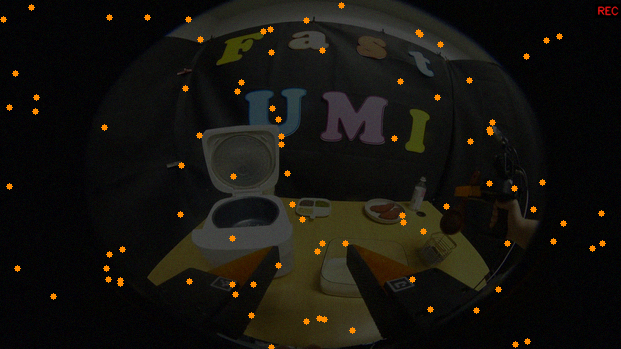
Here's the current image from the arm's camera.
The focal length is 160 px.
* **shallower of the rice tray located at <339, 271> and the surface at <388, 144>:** rice tray located at <339, 271>
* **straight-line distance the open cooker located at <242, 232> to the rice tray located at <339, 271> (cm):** 27.0
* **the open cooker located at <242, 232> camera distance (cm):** 27.6
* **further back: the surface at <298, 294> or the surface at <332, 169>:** surface at <332, 169>
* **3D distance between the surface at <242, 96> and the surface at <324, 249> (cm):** 91.7
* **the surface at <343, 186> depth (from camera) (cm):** 83.2
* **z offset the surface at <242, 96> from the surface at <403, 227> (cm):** 15.4
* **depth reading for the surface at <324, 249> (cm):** 45.8
